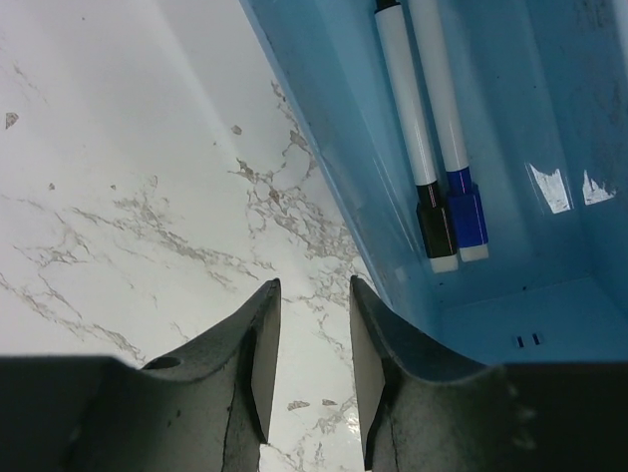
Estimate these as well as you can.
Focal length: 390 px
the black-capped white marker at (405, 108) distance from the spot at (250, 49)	7.0 centimetres
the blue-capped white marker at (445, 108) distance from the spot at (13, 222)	24.9 centimetres
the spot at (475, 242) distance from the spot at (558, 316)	4.7 centimetres
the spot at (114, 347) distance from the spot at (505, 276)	24.5 centimetres
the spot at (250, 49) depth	16.5 centimetres
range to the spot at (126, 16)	17.1 centimetres
